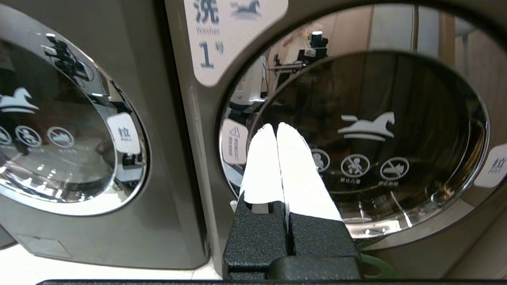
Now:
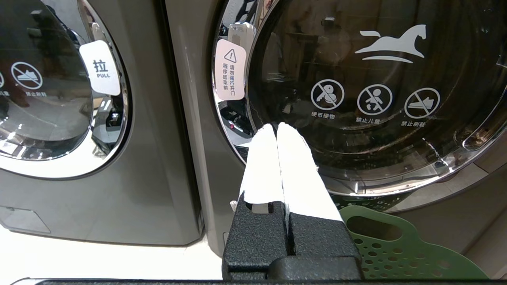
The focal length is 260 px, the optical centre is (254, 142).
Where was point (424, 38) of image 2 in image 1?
[393, 122]
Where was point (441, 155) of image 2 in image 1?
[413, 206]
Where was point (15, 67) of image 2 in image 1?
[51, 131]
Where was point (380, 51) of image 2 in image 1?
[358, 130]
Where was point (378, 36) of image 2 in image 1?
[356, 119]
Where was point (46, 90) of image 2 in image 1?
[76, 148]
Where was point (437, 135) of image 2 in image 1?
[409, 192]
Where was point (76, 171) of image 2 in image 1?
[102, 210]
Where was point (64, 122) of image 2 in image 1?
[90, 171]
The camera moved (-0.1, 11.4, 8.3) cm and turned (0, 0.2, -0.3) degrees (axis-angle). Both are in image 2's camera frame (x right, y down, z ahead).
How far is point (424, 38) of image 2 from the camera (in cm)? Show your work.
Same point in image 1: (393, 122)
Lens distortion: small
Corrected for the turn = (393, 122) rotated by (0, -0.2, 0.3) degrees = (392, 123)
Disparity in y = 123 - 38 = 85 px
Pixels from centre = 123 - 142 = -19 px
Depth = (focal length * move down - pixels from centre * move ahead) / disparity = (260 * 11.4 - (-19) * 8.3) / 85 = (2964 - (-157.7)) / 85 = 3121.7 / 85 = 36.7 cm
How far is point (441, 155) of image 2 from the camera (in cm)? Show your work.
Same point in image 1: (413, 206)
Lens distortion: small
Corrected for the turn = (413, 206) rotated by (0, -0.2, 0.3) degrees = (411, 207)
Disparity in y = 207 - 155 = 52 px
Pixels from centre = 207 - 142 = 65 px
Depth = (focal length * move down - pixels from centre * move ahead) / disparity = (260 * 11.4 - 65 * 8.3) / 52 = (2964 - 539.5) / 52 = 2424.5 / 52 = 46.6 cm
